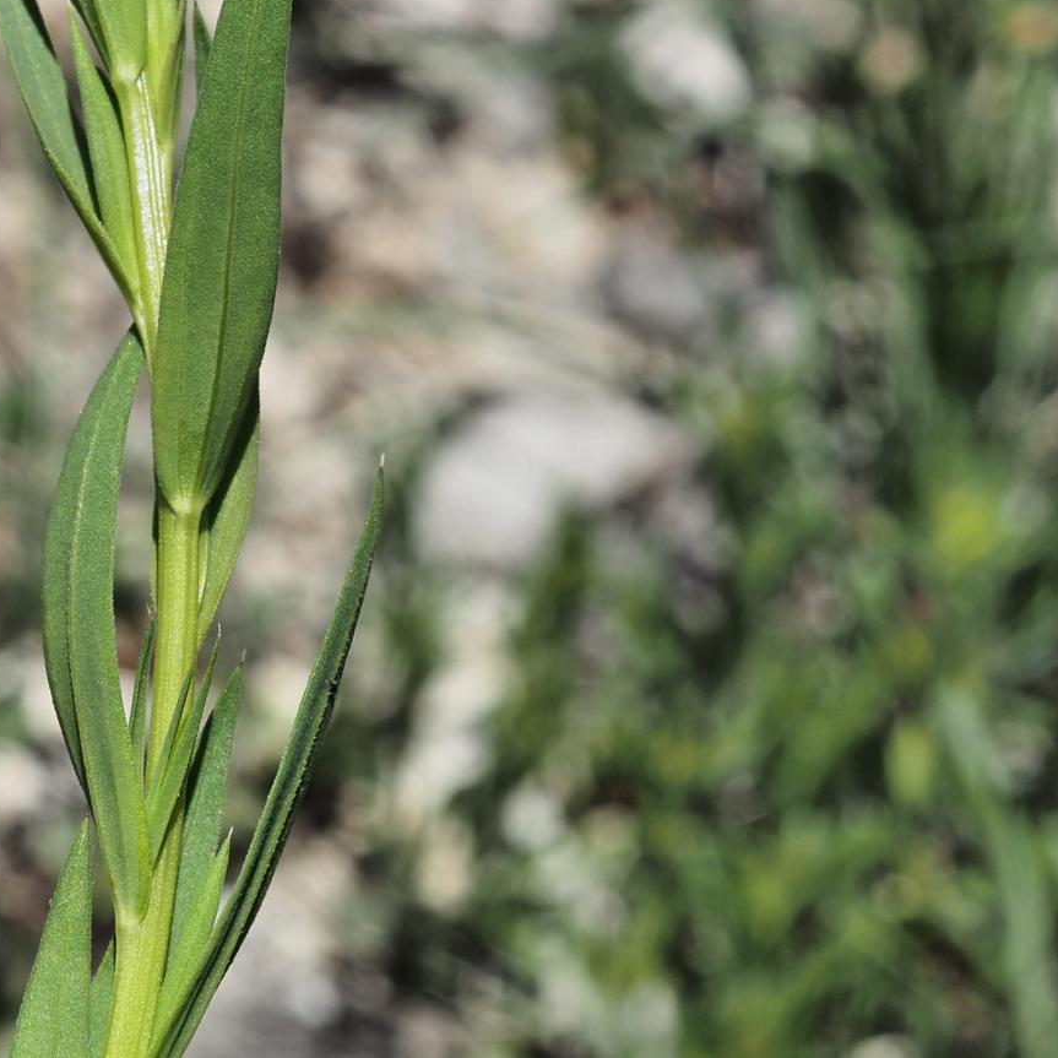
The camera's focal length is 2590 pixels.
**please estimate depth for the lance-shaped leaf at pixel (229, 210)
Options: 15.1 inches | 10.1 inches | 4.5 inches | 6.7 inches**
4.5 inches

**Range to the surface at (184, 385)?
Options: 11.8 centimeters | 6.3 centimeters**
11.8 centimeters

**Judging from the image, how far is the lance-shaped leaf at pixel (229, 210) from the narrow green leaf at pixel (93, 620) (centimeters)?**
2.0 centimeters

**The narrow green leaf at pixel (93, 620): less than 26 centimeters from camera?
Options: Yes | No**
Yes

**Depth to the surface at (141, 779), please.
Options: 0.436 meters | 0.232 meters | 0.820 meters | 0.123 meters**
0.123 meters

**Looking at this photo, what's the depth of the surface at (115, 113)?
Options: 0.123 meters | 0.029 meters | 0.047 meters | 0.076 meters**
0.123 meters

